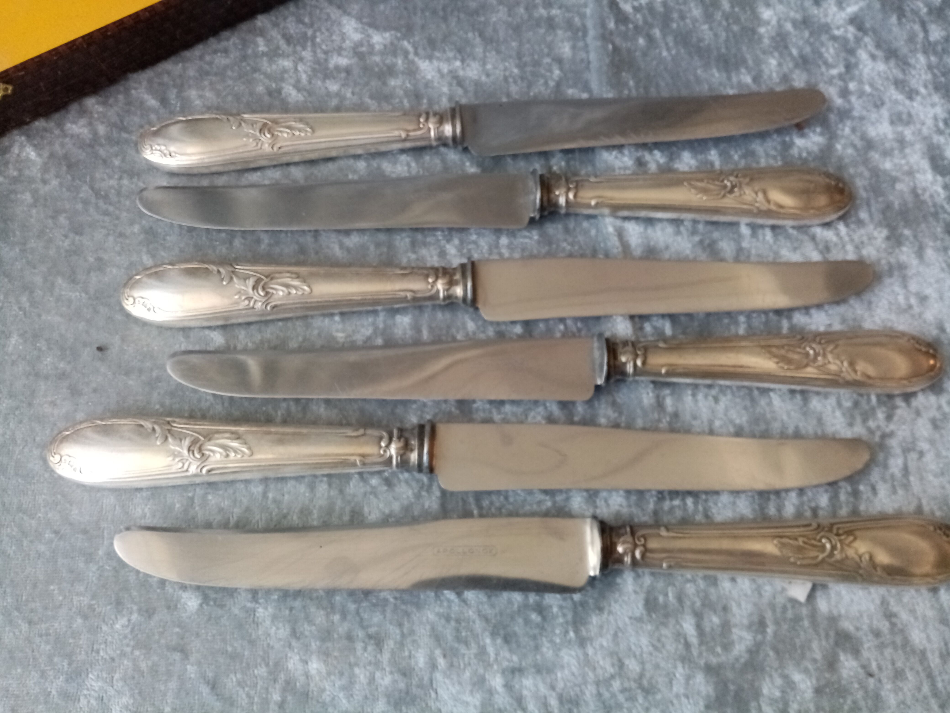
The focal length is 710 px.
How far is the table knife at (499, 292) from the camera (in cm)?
23.1
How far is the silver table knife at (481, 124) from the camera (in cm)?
25.2
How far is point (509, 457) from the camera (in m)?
0.205
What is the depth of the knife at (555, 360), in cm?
22.3
